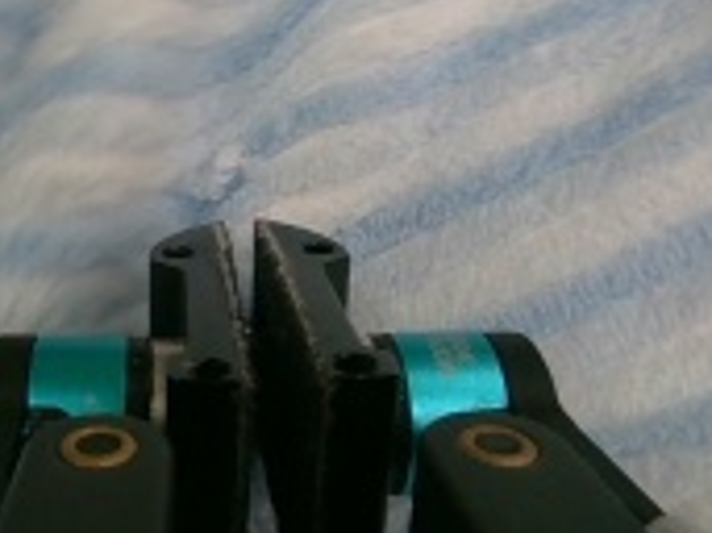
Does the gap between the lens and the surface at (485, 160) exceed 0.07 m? yep
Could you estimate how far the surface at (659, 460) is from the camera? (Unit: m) 0.102 m
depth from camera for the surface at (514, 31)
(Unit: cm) 13.7 cm
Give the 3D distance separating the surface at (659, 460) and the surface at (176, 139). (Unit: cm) 7.1 cm
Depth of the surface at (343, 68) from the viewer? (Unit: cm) 13.2 cm
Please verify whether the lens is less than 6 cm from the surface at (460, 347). nope
